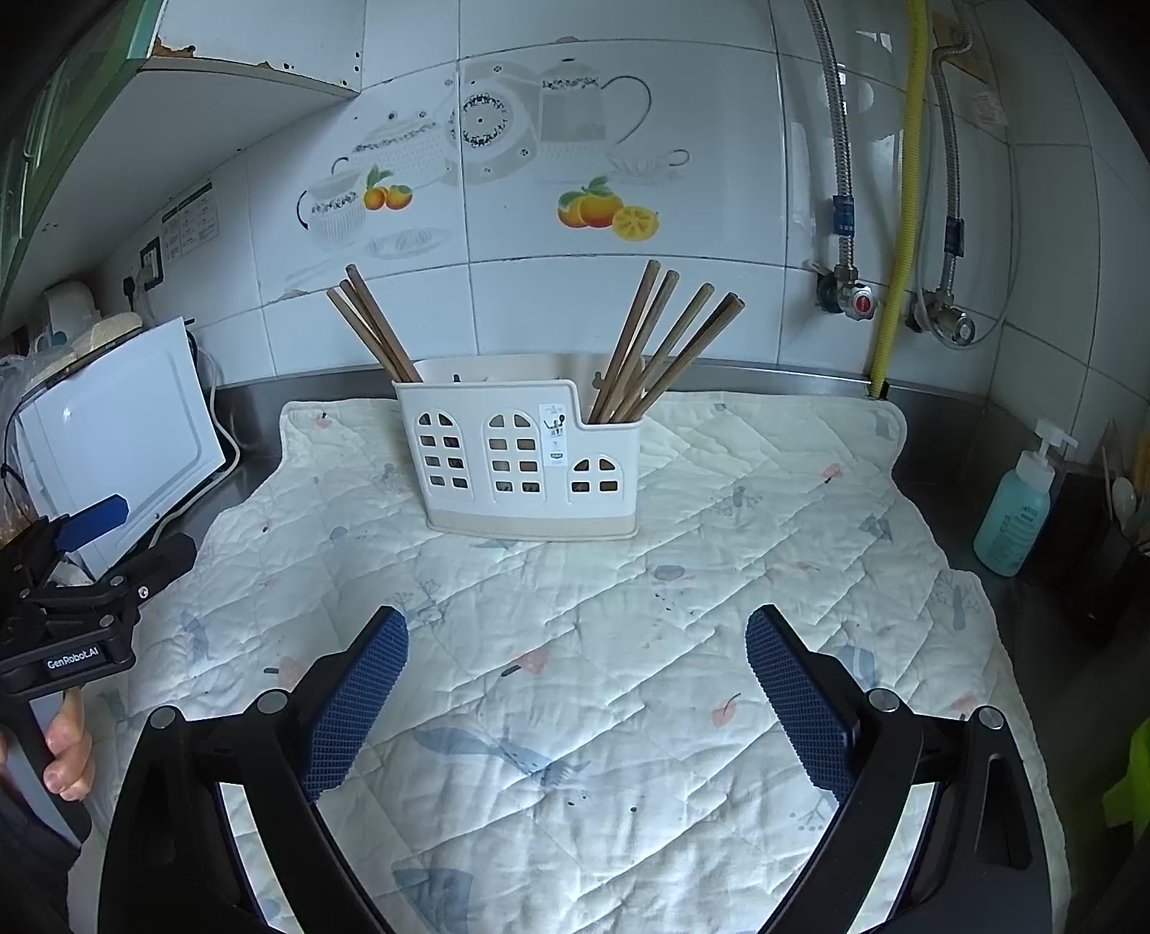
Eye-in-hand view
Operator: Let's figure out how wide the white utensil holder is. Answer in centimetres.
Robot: 18.8 centimetres or so.
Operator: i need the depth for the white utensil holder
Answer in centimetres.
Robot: Roughly 34.2 centimetres from the viewpoint.
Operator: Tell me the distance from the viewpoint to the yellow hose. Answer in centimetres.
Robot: 33.9 centimetres, roughly.
